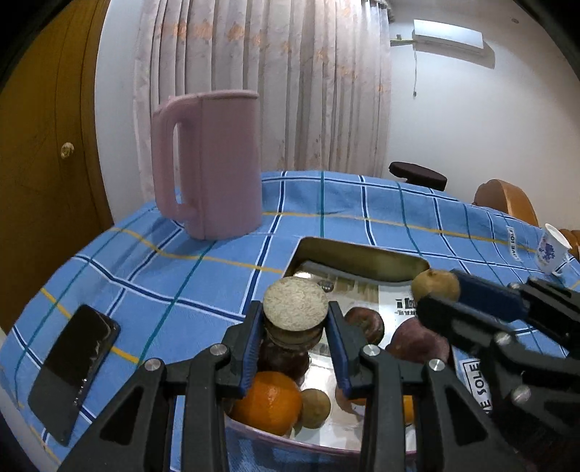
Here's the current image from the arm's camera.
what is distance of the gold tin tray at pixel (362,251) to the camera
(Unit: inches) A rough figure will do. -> 9 inches.
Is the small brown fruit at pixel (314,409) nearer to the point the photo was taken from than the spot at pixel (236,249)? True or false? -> True.
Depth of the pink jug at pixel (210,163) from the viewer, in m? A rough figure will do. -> 0.26 meters.
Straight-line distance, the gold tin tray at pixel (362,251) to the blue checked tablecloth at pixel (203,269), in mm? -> 187 millimeters.
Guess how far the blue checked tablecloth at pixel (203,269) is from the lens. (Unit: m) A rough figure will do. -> 0.26 meters.
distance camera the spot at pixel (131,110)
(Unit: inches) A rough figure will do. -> 20 inches.
